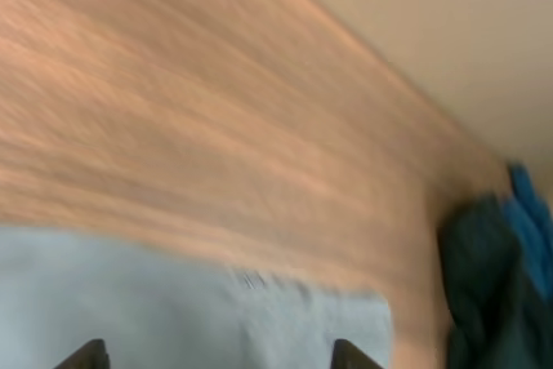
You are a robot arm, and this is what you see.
The grey cloth located at 218,333 is located 17 cm from the end effector's fingertips.
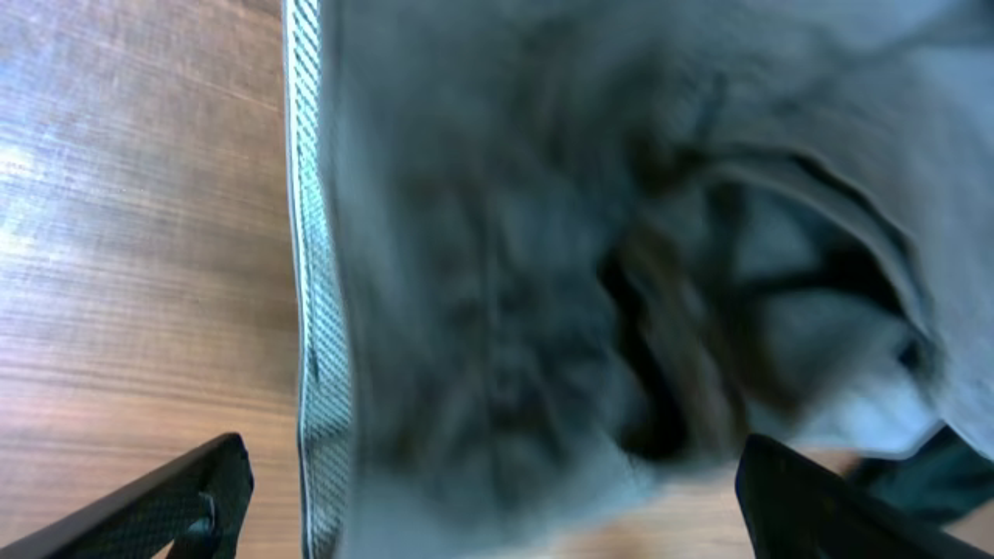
The grey cloth located at 660,196 is located 10 cm from the end effector's fingertips.
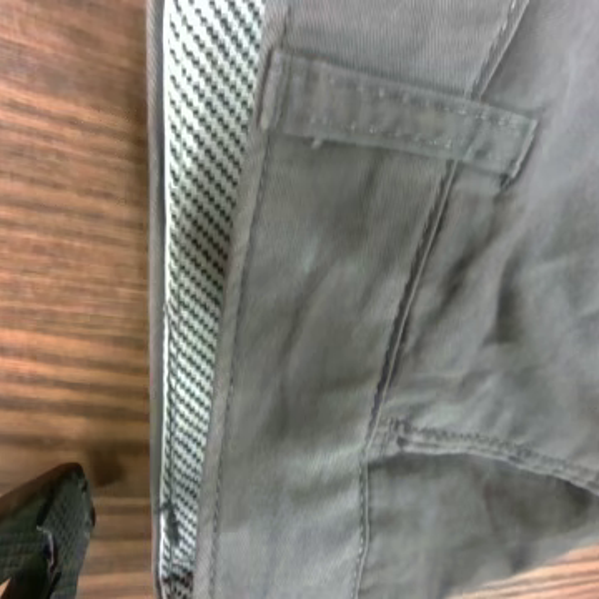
The grey cloth located at 558,268 is located 7 cm from the end effector's fingertips.
